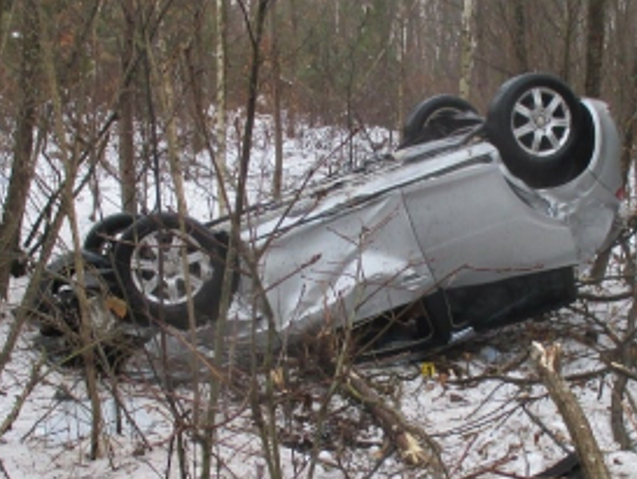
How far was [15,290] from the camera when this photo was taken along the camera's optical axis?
744 cm

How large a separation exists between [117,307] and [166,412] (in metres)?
0.69

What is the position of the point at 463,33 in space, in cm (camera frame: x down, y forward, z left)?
(-202, 935, -146)

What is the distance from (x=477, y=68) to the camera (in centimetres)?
1396

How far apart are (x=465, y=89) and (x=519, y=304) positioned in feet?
12.2

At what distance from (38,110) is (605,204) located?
355 centimetres

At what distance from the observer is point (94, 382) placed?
15.2 feet

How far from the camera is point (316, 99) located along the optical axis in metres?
15.8

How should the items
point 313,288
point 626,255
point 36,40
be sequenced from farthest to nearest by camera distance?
point 626,255, point 313,288, point 36,40

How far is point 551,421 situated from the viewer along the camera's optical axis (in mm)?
4988

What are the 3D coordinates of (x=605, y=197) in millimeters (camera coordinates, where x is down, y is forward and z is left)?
(-279, 6048, -1917)

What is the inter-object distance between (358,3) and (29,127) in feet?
38.6

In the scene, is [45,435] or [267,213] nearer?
[45,435]

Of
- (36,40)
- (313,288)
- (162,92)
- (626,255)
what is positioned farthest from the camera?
(626,255)

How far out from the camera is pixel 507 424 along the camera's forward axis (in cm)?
499

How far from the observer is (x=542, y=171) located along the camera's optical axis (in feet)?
19.7

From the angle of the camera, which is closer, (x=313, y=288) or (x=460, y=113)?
(x=313, y=288)

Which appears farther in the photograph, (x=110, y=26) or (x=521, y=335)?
(x=521, y=335)

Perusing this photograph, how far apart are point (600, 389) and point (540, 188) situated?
141 centimetres

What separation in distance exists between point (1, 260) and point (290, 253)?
70.1 inches

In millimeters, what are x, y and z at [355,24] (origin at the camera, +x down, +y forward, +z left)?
(-3652, 16403, -684)

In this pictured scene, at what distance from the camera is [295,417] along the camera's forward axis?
5108 mm

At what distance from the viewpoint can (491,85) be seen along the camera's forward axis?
1384 cm
